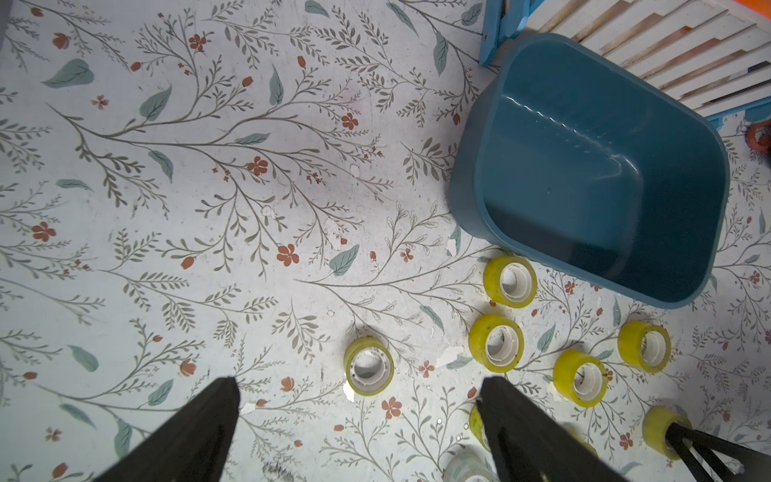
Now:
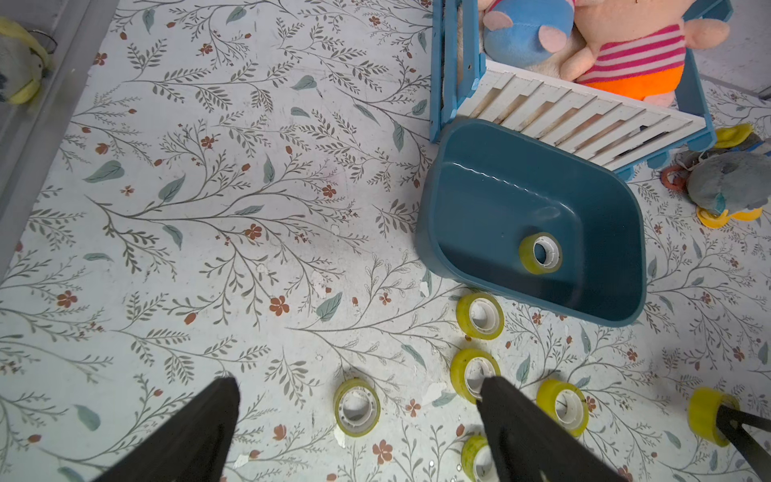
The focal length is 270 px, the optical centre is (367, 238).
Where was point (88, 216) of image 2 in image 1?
[55, 132]
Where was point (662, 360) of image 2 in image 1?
[691, 338]
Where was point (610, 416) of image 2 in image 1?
[625, 388]
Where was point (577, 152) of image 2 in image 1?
[664, 92]
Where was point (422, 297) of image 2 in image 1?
[448, 256]
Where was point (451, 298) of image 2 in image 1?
[480, 259]
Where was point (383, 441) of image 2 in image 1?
[393, 398]
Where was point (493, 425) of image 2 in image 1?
on the gripper
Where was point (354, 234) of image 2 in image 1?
[377, 178]
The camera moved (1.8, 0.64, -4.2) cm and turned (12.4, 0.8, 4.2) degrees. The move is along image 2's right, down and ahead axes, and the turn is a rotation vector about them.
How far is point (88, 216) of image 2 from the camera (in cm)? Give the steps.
In image 1: (55, 132)
Lens distortion: small
With the camera's turn undone = (55, 132) rotated by (-12.4, -0.8, -4.2) degrees = (57, 216)
Shift in x = 57 - 88 = -31 px
Pixels from centre = 57 - 367 = -310 px
Depth = (focal length * move right - pixels from centre * move ahead) / shift = (270 * 1.8 - (-310) * (-4.2)) / (-31) = (486 - 1302) / (-31) = -816 / (-31) = 26.3 cm
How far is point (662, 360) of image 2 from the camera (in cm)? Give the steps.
In image 1: (691, 338)
Lens distortion: small, but non-square pixels can throw off triangulation
Depth by eye ~ 33.3 cm
